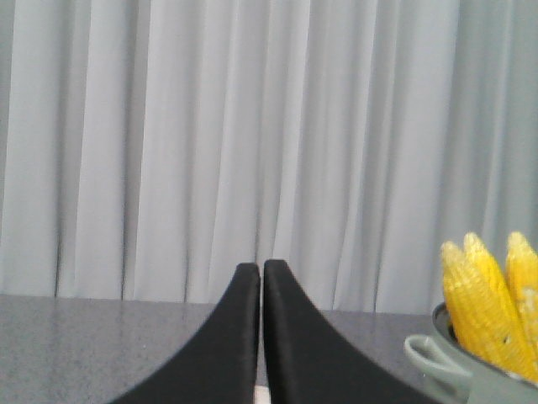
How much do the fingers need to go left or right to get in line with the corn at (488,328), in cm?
To line the gripper up with the corn at (488,328), it needs to move 20.7 cm to the right.
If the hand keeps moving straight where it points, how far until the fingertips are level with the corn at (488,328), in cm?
The approach-axis offset between the TCP and the corn at (488,328) is 19.4 cm.
